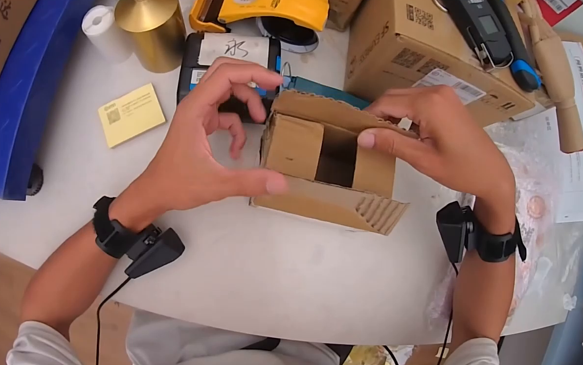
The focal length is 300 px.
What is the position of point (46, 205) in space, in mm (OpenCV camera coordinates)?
(-314, 32, 293)

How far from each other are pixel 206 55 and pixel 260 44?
0.060 metres

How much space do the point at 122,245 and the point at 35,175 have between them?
174mm

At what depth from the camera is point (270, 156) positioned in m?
0.259

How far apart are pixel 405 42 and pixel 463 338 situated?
0.352 metres

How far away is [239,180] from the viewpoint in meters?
0.206

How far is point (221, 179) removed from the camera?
212mm

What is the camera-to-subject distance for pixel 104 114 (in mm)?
305

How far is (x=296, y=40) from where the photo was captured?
1.160 feet

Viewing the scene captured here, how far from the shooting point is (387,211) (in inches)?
9.75

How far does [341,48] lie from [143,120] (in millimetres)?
277

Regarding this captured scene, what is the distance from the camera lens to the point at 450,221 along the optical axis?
0.266 meters

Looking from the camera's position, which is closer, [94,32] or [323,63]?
[94,32]

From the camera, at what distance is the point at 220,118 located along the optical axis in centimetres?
27.4

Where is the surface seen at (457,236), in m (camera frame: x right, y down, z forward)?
(0.171, 0.055, 0.269)

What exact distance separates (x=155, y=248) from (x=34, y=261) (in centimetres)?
22.3

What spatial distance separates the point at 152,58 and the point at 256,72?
18.2 cm

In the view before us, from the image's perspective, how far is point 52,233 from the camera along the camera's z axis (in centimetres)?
29.8

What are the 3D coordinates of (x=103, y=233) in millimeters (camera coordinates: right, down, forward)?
(-169, 48, 233)
